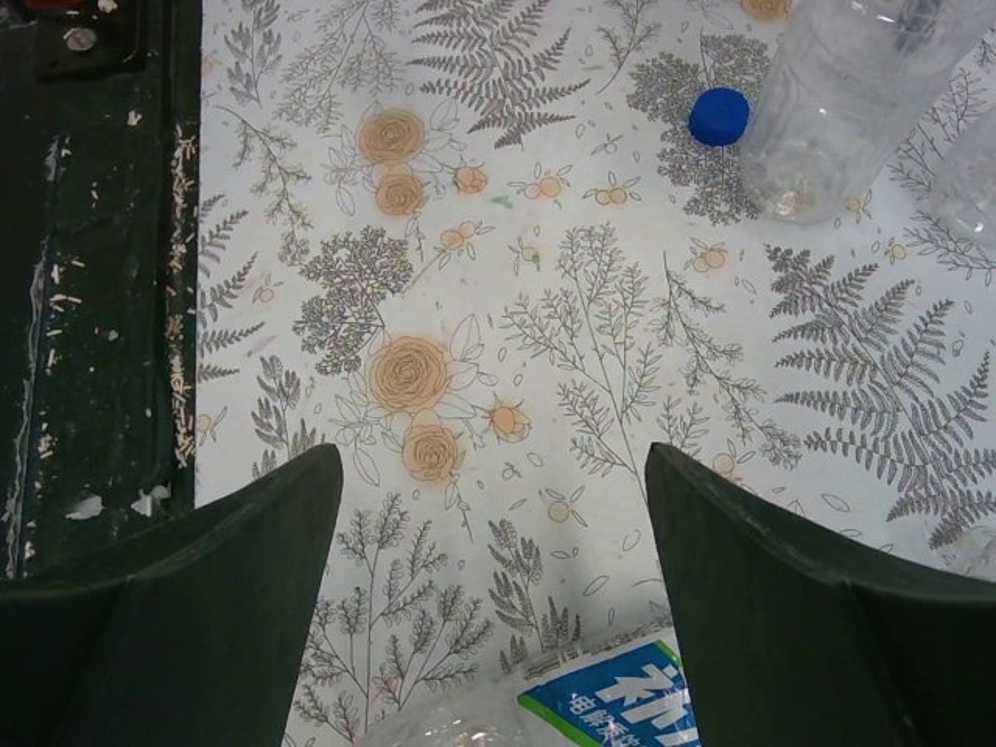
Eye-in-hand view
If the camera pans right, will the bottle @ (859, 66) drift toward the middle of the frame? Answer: yes
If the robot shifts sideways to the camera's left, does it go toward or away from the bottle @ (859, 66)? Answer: away from
